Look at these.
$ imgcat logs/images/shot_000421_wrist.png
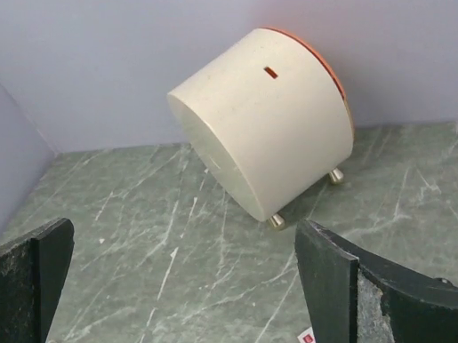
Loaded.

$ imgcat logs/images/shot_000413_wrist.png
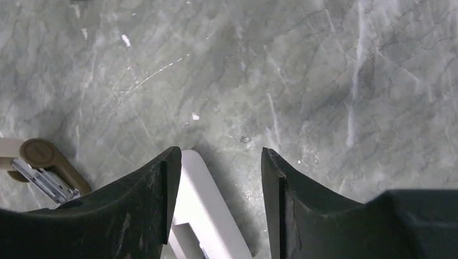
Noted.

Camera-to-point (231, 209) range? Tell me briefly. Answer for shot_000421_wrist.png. Along the camera's viewing axis, point (231, 209) is 69.1 cm out.
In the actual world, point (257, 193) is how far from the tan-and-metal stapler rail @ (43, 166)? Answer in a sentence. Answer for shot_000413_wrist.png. A straight line from point (257, 193) to the tan-and-metal stapler rail @ (43, 166) would be 16.5 cm long.
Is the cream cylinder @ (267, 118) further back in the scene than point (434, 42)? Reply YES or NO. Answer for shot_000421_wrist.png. NO
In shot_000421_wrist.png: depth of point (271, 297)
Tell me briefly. The depth of point (271, 297) is 55.5 cm.
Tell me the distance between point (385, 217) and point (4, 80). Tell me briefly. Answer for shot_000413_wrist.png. Going straight from point (385, 217) to point (4, 80) covers 27.5 cm.
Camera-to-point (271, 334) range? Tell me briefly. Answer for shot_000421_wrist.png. Measured from the camera, point (271, 334) is 51.6 cm away.
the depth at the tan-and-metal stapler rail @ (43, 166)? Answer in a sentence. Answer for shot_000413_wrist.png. The camera's distance to the tan-and-metal stapler rail @ (43, 166) comes out to 21.8 cm.
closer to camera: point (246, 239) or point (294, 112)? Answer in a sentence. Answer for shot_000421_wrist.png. Of point (246, 239) and point (294, 112), nearest the camera position is point (294, 112).
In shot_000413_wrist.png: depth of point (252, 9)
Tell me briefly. The camera's distance to point (252, 9) comes out to 15.5 cm.
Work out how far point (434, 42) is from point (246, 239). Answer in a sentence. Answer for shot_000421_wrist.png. The actual distance between point (434, 42) and point (246, 239) is close to 40.4 cm.
